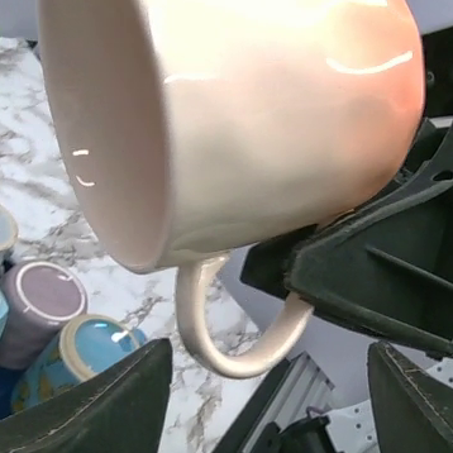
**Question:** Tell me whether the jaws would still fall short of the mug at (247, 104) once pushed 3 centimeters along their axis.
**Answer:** Nope

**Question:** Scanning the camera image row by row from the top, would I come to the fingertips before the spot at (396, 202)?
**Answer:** Nope

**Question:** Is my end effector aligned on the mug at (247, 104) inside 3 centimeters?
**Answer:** Nope

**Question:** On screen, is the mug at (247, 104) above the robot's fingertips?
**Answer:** Yep

